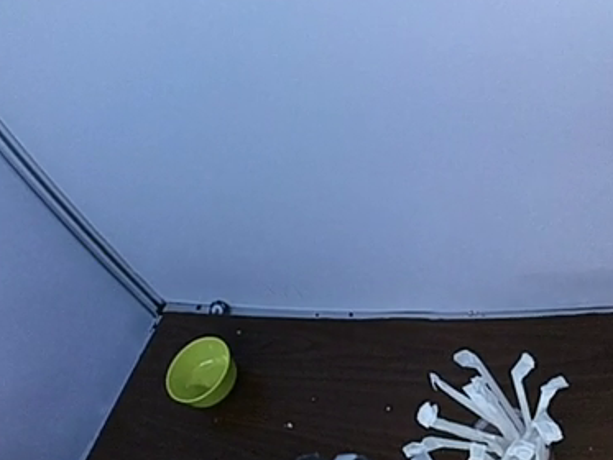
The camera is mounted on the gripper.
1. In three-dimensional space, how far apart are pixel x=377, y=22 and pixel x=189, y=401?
57.1 centimetres
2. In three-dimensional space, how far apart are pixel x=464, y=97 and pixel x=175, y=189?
43.1 centimetres
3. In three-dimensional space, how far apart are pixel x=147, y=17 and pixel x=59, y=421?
69.7 centimetres
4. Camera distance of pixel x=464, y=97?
48.0 centimetres
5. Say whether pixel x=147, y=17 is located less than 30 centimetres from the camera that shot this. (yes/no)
no
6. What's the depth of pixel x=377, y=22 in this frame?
45.4 centimetres
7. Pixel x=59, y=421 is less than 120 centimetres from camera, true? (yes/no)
yes
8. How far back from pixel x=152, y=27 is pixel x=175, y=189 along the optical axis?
20.9 centimetres
